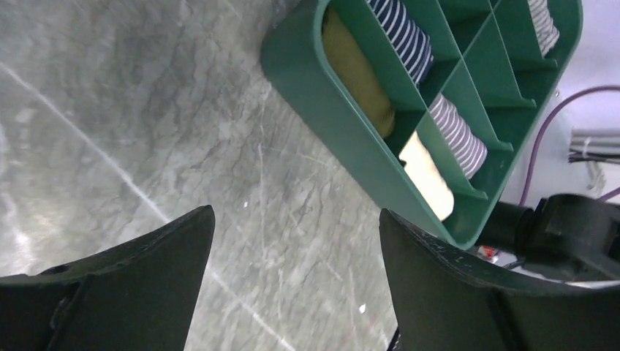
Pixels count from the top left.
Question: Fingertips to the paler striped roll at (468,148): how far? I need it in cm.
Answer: approx 21.0 cm

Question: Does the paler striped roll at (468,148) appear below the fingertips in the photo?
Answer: No.

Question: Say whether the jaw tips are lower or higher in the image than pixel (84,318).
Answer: The jaw tips are higher in the image.

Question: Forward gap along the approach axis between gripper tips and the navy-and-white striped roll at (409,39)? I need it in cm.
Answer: The navy-and-white striped roll at (409,39): 14.9 cm.

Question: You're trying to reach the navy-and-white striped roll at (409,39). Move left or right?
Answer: Right, that's it.

